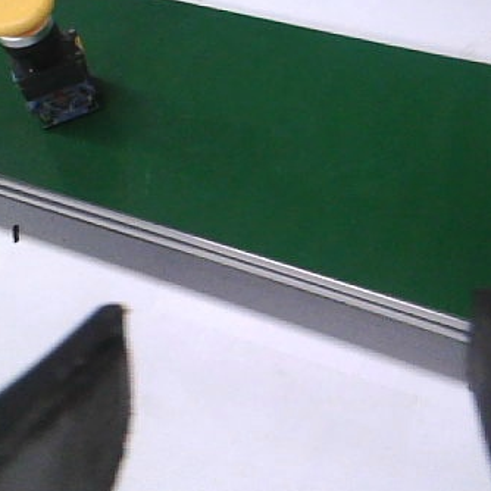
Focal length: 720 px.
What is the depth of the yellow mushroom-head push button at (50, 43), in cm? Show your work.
Real span ~ 3.4 cm
Edge pixels: (12, 67), (72, 30)
Span in pixels = sqrt((72 - 12)**2 + (67 - 30)**2) = 70 px
Distance from the camera = focal length * real span / span in pixels = 720 * 3.4 / 70 = 35.0 cm
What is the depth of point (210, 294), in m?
0.402
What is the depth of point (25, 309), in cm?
41.1
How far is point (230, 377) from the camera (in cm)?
37.5
